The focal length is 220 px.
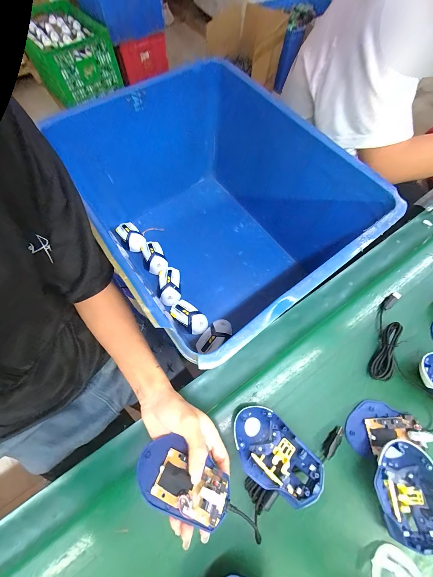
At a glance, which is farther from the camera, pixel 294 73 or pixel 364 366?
pixel 294 73

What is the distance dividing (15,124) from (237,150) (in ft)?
2.063

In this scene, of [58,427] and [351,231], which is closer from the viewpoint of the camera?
[58,427]

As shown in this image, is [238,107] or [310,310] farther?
[238,107]

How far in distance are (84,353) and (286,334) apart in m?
0.369

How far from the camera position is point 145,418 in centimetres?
29.4

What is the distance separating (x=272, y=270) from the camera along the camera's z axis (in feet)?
2.315

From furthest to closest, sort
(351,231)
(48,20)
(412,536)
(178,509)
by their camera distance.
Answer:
(48,20) > (351,231) > (412,536) > (178,509)

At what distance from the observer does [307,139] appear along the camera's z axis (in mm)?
472

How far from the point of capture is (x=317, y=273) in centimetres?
33.2

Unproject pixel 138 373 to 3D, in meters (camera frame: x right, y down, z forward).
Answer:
(-0.112, 0.122, 0.309)

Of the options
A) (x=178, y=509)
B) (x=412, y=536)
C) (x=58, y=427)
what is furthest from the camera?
(x=58, y=427)

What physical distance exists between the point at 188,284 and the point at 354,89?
58.5cm

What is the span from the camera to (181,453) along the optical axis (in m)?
0.265

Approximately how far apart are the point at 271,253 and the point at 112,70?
1.766 metres

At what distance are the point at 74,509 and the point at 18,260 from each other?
32.6 cm

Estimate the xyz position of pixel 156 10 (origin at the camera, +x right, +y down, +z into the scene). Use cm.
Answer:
(-34.6, -161.3, 124.9)

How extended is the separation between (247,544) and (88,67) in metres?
2.202

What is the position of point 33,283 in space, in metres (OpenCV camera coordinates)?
(-0.218, -0.006, 0.257)

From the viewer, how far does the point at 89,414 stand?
418mm

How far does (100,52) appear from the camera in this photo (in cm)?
136.9

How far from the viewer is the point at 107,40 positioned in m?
1.367

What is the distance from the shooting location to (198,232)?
2.542 ft
